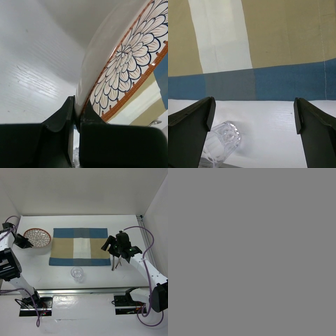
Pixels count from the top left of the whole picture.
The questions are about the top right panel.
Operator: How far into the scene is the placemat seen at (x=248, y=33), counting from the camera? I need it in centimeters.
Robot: Approx. 30.5 cm
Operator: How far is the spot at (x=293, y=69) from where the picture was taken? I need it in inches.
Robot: Approx. 10.8 in
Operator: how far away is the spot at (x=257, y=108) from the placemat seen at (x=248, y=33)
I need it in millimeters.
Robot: Approx. 145 mm
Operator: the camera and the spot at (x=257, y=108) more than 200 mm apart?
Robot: Yes
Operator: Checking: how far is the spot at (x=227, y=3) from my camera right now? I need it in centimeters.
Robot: Approx. 31.1 cm
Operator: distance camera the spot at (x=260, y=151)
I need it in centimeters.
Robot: Approx. 35.9 cm
